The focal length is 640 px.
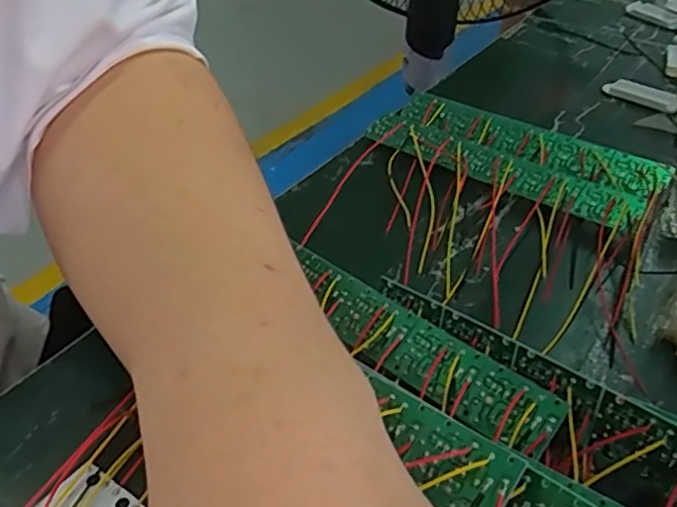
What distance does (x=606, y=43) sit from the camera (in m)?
0.547

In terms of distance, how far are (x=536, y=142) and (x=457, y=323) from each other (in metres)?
0.181

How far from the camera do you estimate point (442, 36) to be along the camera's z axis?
0.755m

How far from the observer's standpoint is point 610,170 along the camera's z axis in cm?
37.1

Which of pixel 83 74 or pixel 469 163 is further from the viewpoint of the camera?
pixel 469 163

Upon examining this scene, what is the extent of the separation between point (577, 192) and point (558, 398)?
15.8cm

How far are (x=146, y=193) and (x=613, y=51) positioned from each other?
451mm

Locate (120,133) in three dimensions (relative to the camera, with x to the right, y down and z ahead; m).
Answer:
(-0.083, -0.046, 0.250)

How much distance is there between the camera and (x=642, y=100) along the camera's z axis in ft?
1.509

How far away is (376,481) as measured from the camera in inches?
5.95

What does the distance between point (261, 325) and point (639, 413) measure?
131mm

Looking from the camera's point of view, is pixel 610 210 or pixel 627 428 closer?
pixel 627 428

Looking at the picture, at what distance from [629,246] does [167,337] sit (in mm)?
245

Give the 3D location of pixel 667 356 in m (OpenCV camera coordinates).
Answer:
(0.144, 0.045, 0.276)

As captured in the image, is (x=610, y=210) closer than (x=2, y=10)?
No

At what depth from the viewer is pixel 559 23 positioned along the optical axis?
0.590m

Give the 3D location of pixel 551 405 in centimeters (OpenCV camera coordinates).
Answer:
(7.6, 5.4, 22.6)

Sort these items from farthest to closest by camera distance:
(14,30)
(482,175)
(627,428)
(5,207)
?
(482,175)
(5,207)
(14,30)
(627,428)

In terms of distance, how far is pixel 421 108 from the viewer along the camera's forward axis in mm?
435

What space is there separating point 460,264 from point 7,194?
8.57 inches

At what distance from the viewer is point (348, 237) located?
1.120ft

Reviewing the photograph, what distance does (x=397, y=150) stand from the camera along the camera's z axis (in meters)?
0.400

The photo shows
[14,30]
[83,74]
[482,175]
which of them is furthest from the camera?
[482,175]
